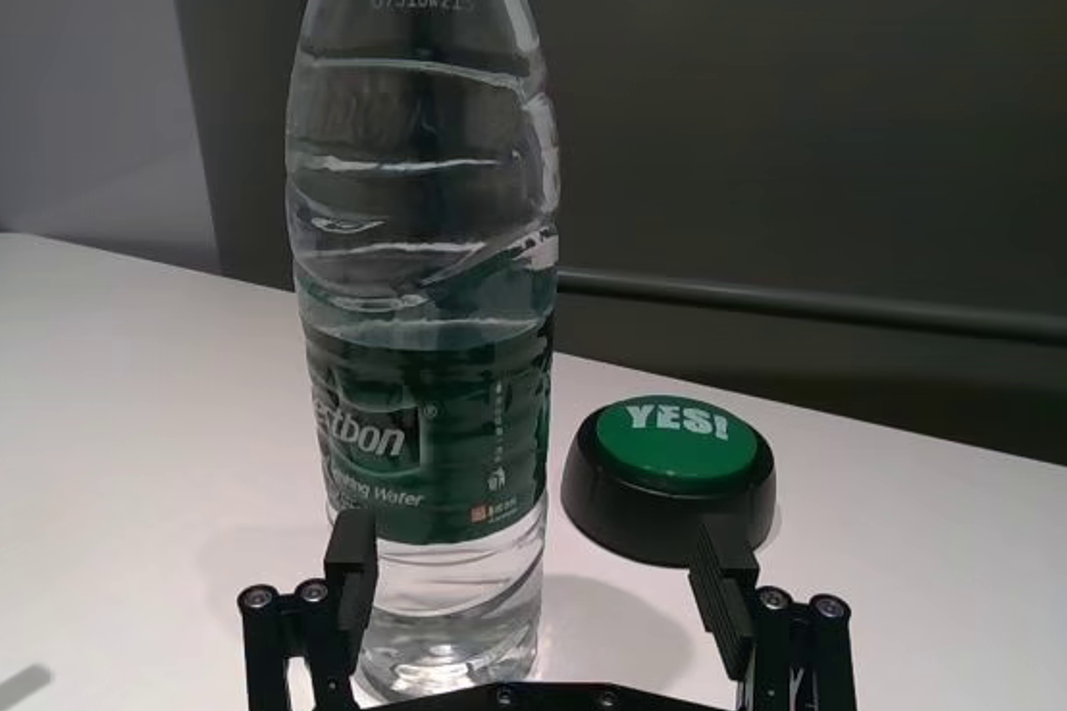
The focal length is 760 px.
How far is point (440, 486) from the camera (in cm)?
18.5
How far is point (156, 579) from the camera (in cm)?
28.9
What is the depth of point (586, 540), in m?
0.310
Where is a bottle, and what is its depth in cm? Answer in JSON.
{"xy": [418, 133], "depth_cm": 14.4}
